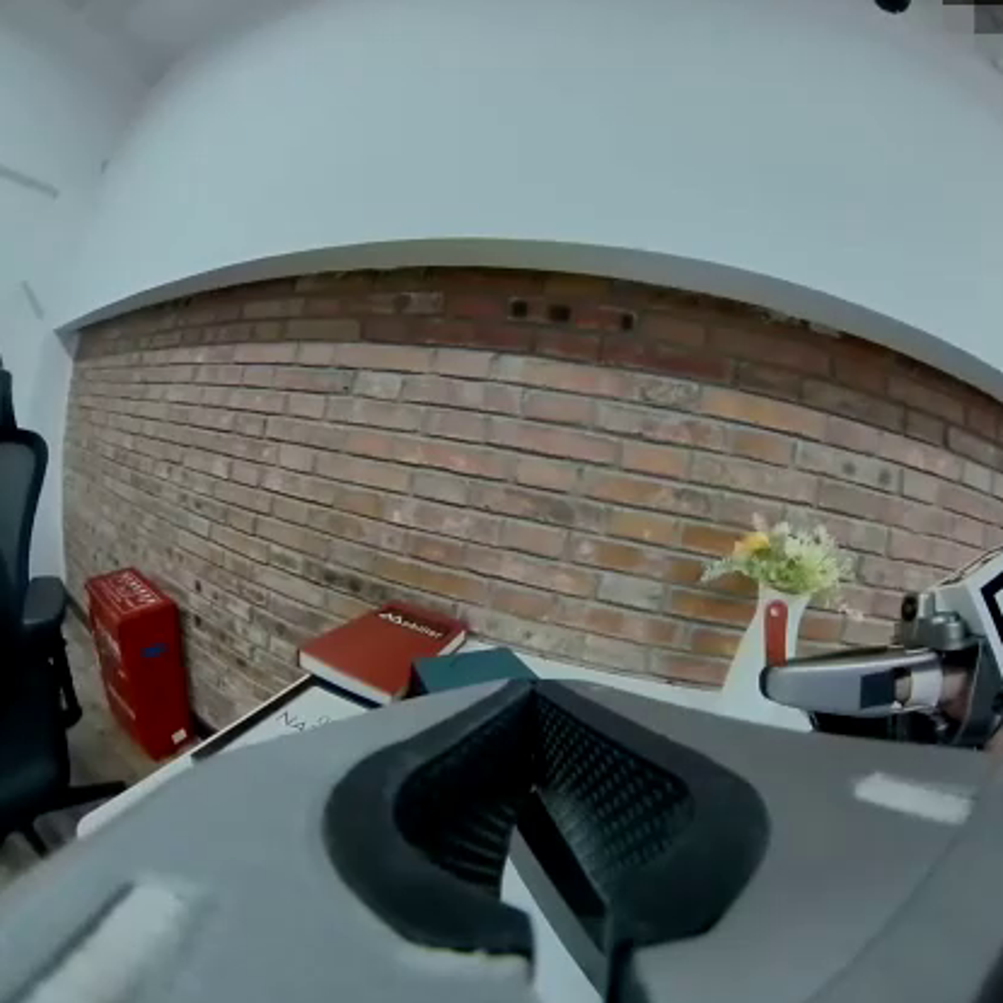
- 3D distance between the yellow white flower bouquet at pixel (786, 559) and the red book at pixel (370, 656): 61.5 cm.
